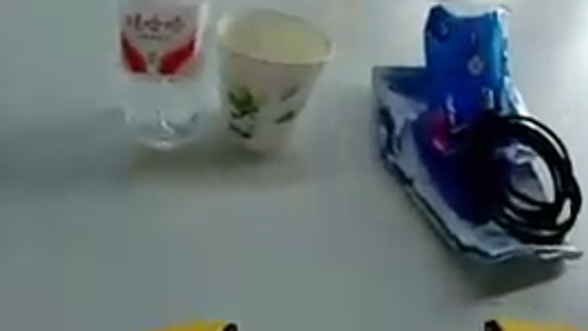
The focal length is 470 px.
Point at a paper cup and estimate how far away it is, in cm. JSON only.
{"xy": [252, 80], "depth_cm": 27.3}
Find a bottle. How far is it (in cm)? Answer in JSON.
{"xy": [164, 9], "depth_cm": 22.8}
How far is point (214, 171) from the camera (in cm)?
29.3
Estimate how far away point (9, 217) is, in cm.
21.5
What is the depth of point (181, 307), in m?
0.215
